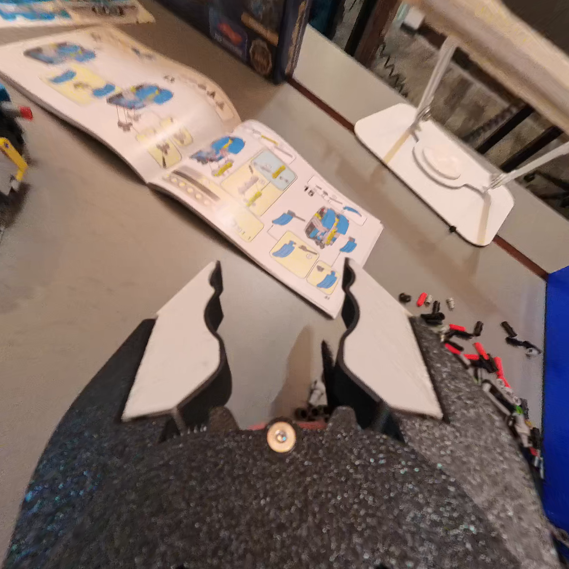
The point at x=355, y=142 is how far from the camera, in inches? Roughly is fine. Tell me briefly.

The distance from the camera to the point at x=355, y=142 is 12 inches.

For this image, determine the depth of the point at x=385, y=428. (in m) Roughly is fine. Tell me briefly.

The camera is separated from the point at x=385, y=428 by 0.06 meters.

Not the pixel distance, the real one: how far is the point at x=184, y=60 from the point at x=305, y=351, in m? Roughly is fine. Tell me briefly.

A string stretched from the point at x=184, y=60 to the point at x=305, y=351 would measure 0.34 meters.

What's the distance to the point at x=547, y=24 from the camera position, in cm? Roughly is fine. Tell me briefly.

From the lens, the point at x=547, y=24 is about 17 centimeters away.

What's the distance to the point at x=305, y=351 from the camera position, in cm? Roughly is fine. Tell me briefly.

From where the picture was taken, the point at x=305, y=351 is about 18 centimeters away.

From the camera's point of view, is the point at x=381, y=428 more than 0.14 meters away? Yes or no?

no

